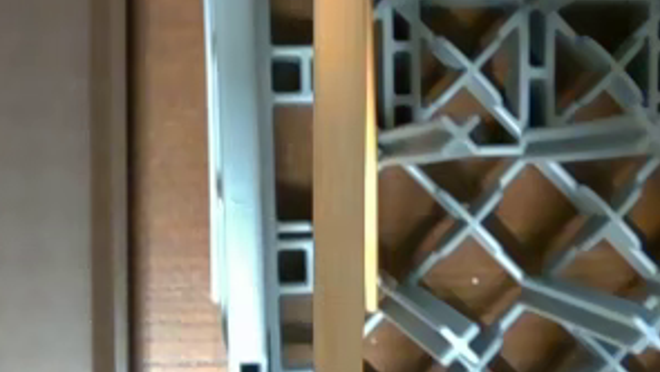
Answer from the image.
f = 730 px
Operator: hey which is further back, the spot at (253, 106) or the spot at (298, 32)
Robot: the spot at (298, 32)
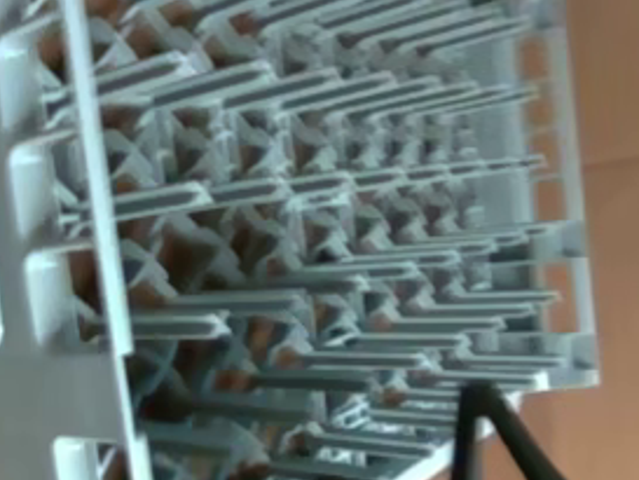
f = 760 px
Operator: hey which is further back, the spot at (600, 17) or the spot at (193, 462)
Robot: the spot at (600, 17)
